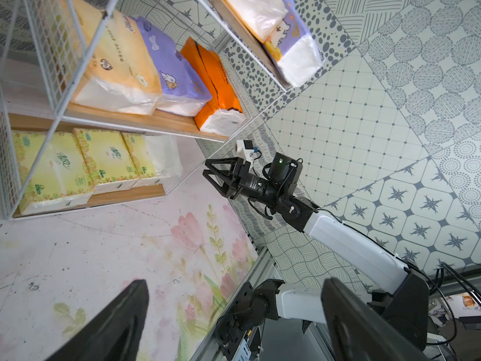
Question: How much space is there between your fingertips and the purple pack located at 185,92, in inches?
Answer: 11.4

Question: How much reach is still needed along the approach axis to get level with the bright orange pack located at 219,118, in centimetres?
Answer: 30.5

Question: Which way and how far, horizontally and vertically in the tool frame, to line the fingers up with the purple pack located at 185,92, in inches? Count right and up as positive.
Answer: (-3.0, 2.2)

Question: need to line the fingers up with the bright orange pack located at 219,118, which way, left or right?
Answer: left

